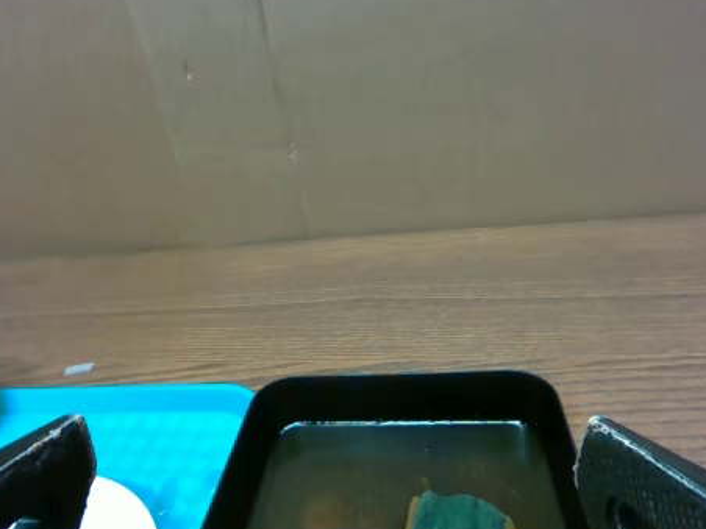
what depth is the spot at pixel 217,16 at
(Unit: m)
The camera is 0.529 meters from the spot at pixel 217,16.
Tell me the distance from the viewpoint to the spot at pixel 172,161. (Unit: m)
0.618 meters from the camera.
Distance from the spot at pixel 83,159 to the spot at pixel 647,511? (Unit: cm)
Straight line: 70.2 centimeters.
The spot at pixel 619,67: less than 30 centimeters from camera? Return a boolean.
False
